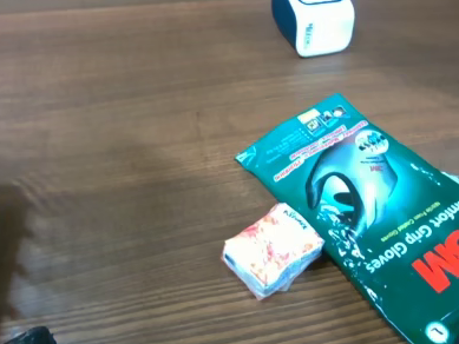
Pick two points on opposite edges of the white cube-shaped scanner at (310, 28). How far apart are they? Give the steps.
Actual size ≈ 10.6 cm
Endpoints: (279, 28), (353, 28)
Size in pixels = 353 - 279 = 74 px
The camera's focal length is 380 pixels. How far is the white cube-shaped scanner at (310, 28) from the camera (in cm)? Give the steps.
Distance from the camera = focal length · actual size / size in pixels = 380 · 10.6 / 74 = 54.4 cm
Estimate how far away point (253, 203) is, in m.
0.377
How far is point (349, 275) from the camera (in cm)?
31.1
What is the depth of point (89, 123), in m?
0.434
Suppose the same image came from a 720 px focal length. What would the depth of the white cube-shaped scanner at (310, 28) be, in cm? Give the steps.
Distance from the camera = focal length · actual size / size in pixels = 720 · 10.6 / 74 = 103.1 cm
